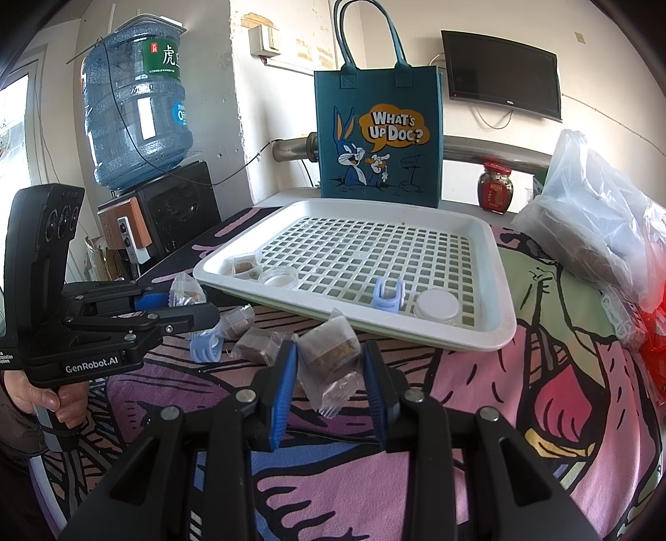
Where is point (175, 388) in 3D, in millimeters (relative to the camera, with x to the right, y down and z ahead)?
(-126, 88, 168)

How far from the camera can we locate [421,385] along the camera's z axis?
16.2 cm

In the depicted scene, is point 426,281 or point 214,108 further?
point 214,108

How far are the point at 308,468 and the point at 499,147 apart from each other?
0.64 metres

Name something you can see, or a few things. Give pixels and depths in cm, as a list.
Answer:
- wrapped snack [328, 347]: 11.2 cm

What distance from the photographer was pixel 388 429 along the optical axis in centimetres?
6.8

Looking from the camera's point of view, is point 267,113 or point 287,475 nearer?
point 287,475

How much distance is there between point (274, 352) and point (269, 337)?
0.043 ft

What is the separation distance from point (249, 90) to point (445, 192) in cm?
130.6

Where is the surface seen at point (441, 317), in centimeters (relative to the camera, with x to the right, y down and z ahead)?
(8.6, 2.8, 18.4)

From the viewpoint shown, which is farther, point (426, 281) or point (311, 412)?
point (426, 281)

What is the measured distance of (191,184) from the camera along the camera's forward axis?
1.599 feet

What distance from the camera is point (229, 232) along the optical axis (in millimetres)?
430

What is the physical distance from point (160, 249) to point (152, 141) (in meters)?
0.23

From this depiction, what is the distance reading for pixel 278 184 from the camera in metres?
0.66

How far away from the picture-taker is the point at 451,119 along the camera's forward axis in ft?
3.82

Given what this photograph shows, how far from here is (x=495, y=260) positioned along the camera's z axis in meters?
0.22

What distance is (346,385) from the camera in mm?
116
